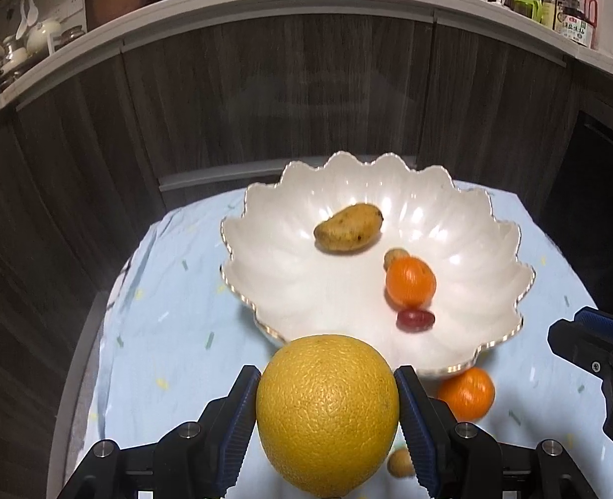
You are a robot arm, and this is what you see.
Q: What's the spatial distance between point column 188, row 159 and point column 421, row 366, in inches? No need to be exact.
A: 23 in
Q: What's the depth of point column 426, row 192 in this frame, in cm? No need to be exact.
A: 34 cm
